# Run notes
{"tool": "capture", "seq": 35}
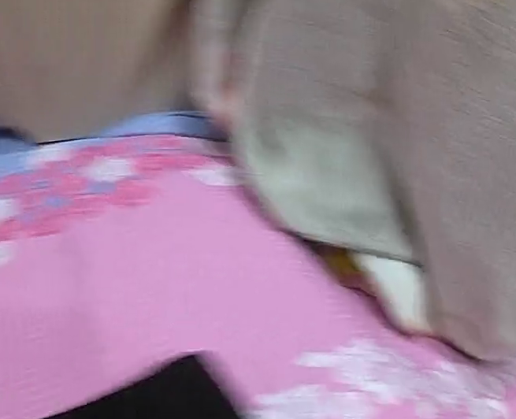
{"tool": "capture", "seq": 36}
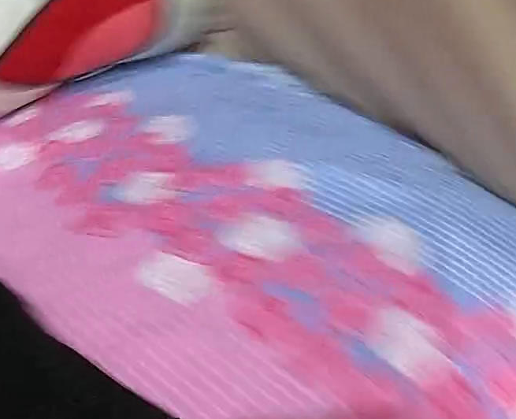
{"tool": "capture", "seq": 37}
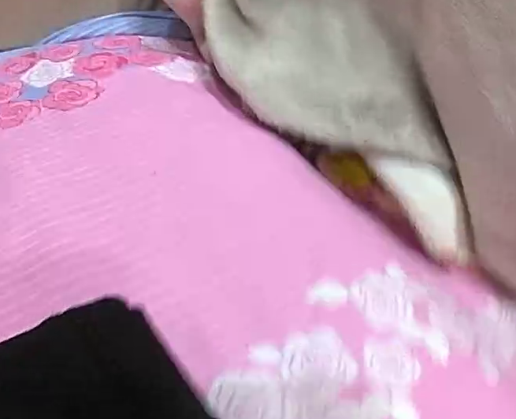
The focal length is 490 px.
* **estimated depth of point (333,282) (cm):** 16
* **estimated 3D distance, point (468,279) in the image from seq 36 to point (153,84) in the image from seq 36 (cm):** 28
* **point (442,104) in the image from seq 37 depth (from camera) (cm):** 23
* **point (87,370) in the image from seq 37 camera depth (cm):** 13
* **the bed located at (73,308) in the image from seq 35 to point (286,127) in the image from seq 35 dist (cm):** 18
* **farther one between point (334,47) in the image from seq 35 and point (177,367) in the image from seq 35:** point (334,47) in the image from seq 35
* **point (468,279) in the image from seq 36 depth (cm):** 24
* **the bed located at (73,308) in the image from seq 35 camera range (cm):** 27
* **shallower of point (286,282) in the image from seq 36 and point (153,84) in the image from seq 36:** point (286,282) in the image from seq 36
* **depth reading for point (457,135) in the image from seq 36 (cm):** 29
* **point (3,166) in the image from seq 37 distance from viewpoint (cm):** 21
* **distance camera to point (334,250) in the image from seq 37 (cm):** 17
